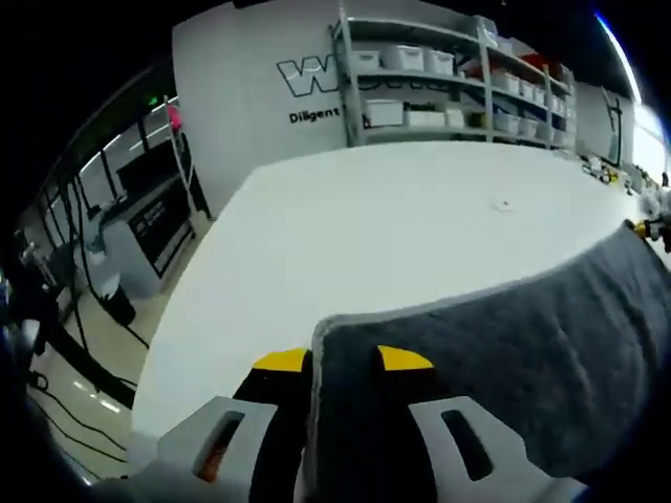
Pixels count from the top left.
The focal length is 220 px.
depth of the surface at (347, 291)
0.19 m
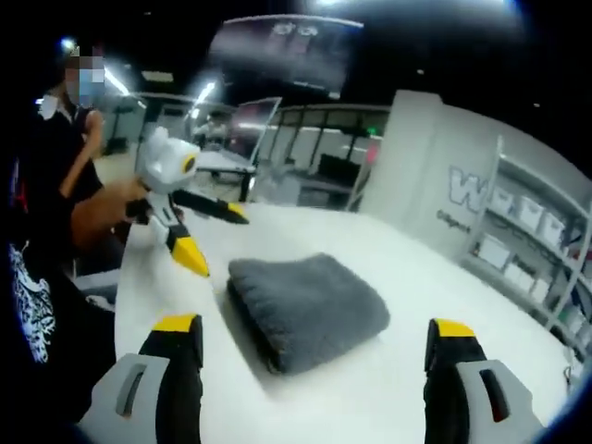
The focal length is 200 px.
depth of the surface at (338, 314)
0.23 m
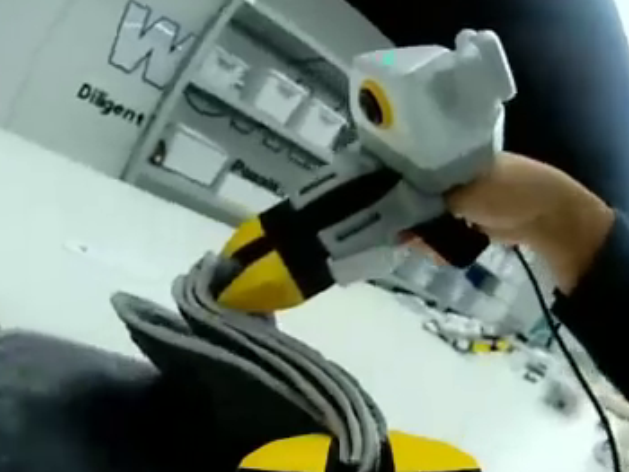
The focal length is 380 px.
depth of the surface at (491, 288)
4.20 m
